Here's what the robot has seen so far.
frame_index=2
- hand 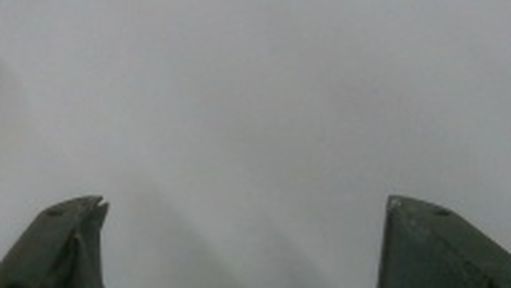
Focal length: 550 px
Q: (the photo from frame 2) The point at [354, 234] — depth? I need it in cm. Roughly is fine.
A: 14 cm
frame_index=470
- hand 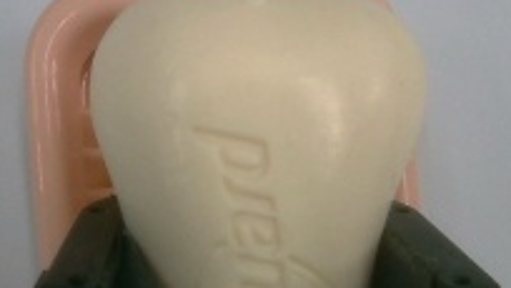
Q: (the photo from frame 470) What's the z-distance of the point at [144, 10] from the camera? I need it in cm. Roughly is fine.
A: 8 cm
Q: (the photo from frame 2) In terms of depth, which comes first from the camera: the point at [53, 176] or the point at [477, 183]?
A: the point at [53, 176]
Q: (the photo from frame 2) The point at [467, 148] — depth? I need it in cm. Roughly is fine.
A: 16 cm
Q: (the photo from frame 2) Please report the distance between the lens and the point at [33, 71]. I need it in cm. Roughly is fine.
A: 14 cm
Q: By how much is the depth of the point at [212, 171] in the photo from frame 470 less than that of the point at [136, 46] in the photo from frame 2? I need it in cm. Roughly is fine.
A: 7 cm
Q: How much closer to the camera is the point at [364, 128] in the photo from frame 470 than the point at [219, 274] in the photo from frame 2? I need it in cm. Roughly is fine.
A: 5 cm
